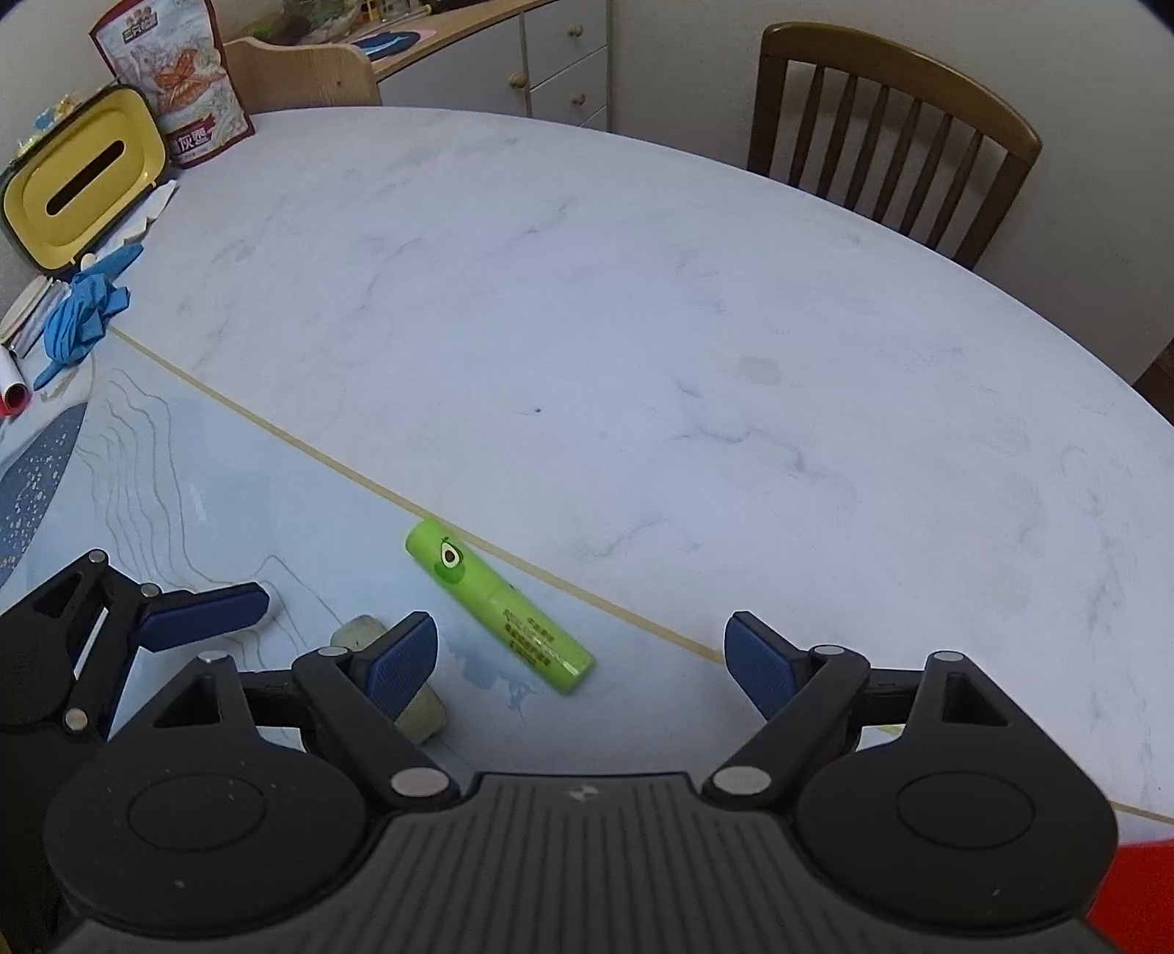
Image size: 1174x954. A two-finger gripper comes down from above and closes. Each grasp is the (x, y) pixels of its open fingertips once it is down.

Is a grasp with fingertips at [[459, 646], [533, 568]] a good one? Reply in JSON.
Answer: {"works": true}

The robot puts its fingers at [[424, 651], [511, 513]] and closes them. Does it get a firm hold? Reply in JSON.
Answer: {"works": true}

